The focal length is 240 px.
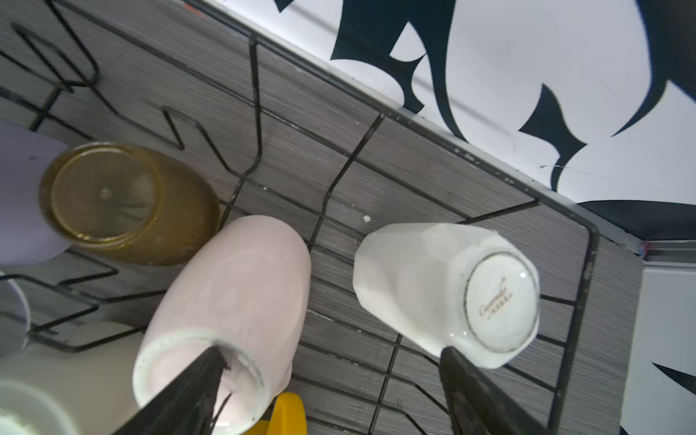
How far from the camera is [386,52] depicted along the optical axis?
0.246 meters

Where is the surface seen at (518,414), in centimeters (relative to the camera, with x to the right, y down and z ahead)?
(4.8, 4.7, 6.2)

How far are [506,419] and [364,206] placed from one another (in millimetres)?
204

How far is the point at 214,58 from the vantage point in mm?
237

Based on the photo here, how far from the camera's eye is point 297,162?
0.806 ft

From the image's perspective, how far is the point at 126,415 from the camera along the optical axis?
133 millimetres

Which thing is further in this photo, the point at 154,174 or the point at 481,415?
the point at 154,174

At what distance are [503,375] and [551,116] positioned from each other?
26.6 centimetres

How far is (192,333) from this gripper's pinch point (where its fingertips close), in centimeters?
5.4

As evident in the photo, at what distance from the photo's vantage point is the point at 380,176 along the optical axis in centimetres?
26.4

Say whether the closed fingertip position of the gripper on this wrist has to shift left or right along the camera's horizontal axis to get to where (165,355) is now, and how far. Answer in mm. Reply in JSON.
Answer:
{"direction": "left", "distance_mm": 66}

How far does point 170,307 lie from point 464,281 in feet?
0.438

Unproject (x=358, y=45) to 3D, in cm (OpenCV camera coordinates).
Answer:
(2.7, -16.9, 25.1)

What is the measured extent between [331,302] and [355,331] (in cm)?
3.7

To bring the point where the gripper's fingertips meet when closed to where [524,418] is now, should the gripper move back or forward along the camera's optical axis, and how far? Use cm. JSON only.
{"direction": "back", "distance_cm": 3.3}

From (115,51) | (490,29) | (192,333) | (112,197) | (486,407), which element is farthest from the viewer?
(115,51)

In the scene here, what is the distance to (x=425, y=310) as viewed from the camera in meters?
0.127

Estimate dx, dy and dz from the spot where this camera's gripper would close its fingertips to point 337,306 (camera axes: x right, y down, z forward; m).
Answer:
(0.006, 0.030, 0.146)

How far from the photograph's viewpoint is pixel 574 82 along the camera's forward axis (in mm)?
209

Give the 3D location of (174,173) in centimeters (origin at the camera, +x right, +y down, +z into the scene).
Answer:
(-8.7, -2.4, 13.5)

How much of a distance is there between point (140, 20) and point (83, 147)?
0.188m

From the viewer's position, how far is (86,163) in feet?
0.378

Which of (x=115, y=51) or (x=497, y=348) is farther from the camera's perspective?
(x=115, y=51)

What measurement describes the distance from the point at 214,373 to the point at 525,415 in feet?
0.307

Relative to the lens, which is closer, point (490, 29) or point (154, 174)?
point (154, 174)

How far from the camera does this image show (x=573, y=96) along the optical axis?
219 mm

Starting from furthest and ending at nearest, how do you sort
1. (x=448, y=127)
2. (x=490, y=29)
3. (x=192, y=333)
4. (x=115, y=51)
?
1. (x=448, y=127)
2. (x=115, y=51)
3. (x=490, y=29)
4. (x=192, y=333)
